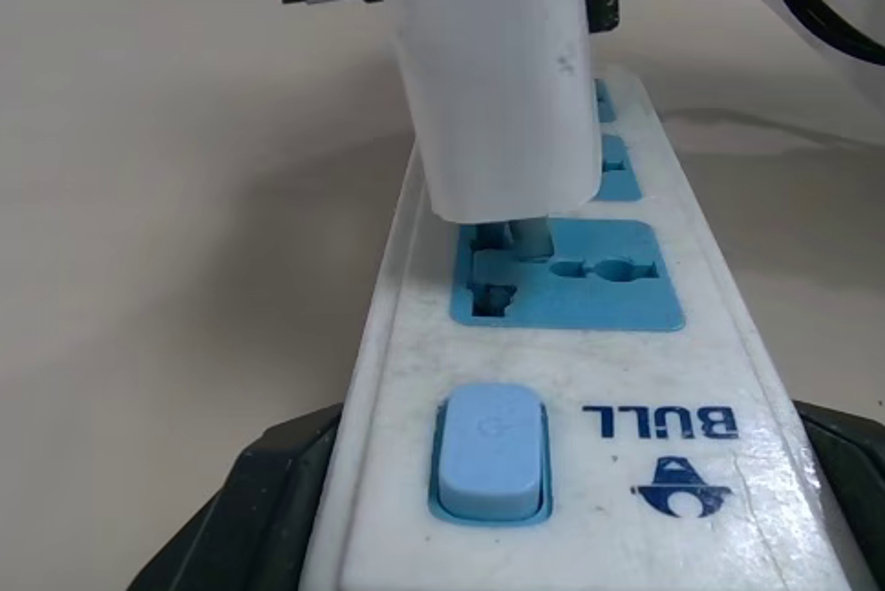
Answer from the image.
What width must the gripper clear to close on the blue switch at (492, 443)? I need it in centimetres. Roughly is fine. about 1 cm
How far back from the lens is the blue switch at (492, 443)? I need it in centimetres. Roughly is fine. about 8 cm
